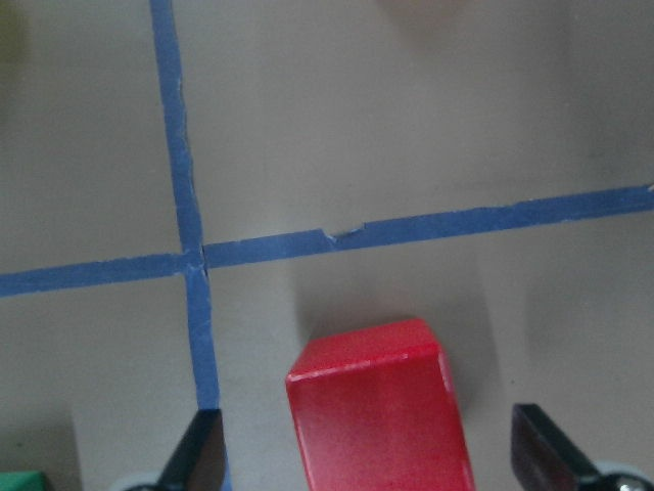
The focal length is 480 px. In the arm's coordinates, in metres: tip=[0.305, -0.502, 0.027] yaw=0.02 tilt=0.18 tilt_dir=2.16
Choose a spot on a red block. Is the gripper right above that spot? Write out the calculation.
Red block: pixel (377, 409)
Going straight down, the gripper lands at: (364, 416)
Gap right in the picture ≈ 0.005 m
Gap up in the picture ≈ 0.009 m
Picture right, in the arm's axes = (cos(yaw), sin(yaw)) = (cos(0.02), sin(0.02)) = (1.000, 0.020)
Picture up, in the arm's axes = (-sin(yaw), cos(yaw)) = (-0.020, 1.000)
Move = gap right × picture right + gap up × picture up = 0.005 × (1.000, 0.020) + 0.009 × (-0.020, 1.000) = (0.005, 0.009) m
Target = tip + move = (0.305, -0.502) + (0.005, 0.009) = (0.310, -0.493) m
Distance to move = √(0.005² + 0.009²) = 0.010 m
Lined up (within 0.02 m)? 0.010 < 0.02, so yes
